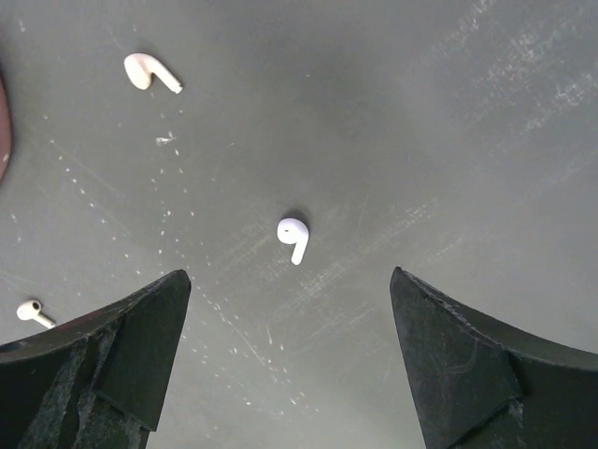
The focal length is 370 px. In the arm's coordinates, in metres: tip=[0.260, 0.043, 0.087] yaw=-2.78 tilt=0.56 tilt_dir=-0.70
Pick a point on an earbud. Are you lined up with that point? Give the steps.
Earbud: at (293, 233)
Where the gripper would land: (328, 215)
Offset right in the image ≈ -0.018 m
Offset up in the image ≈ -0.010 m
Image right, in the arm's axes = (cos(yaw), sin(yaw)) = (cos(-2.78), sin(-2.78)) = (-0.935, -0.354)
Image up, in the arm's axes = (-sin(yaw), cos(yaw)) = (0.354, -0.935)
Move = offset right × image right + offset up × image up = -0.018 × (-0.935, -0.354) + (-0.010) × (0.354, -0.935) = (0.013, 0.016) m
Target = tip + move = (0.260, 0.043) + (0.013, 0.016) = (0.273, 0.059) m
Distance to move = √(0.013² + 0.016²) = 0.021 m
Lined up (within 0.02 m)? 0.021 ≥ 0.02, so no
